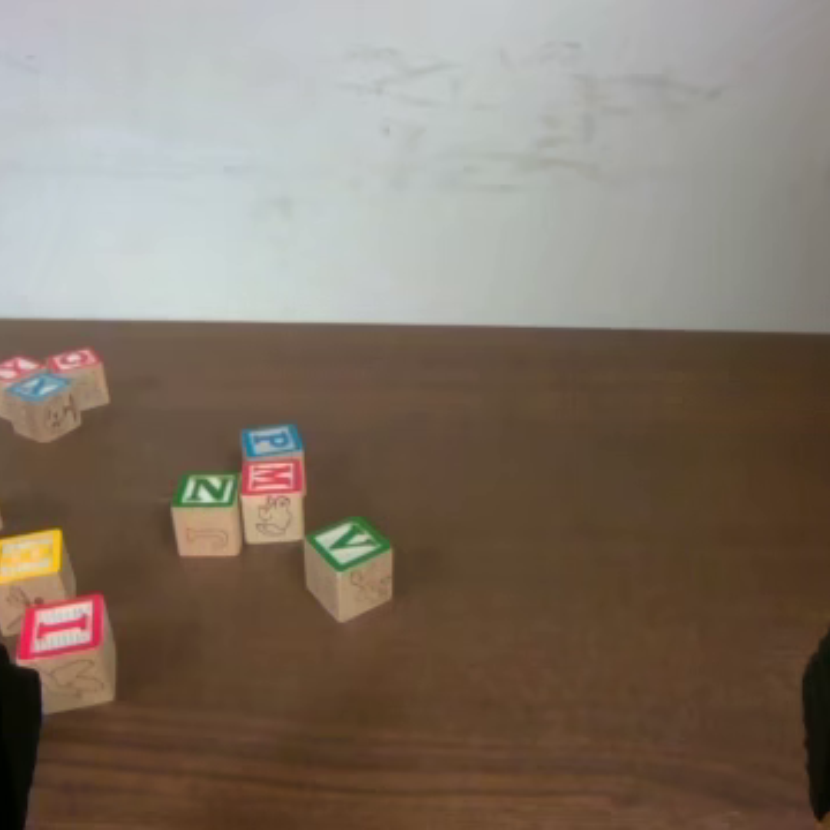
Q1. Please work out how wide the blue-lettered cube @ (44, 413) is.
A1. Roughly 39 mm.

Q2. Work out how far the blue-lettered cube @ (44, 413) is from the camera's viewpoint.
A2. Roughly 457 mm.

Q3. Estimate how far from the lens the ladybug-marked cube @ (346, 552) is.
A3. Roughly 330 mm.

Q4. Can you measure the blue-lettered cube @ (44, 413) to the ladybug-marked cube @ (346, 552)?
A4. Roughly 237 mm.

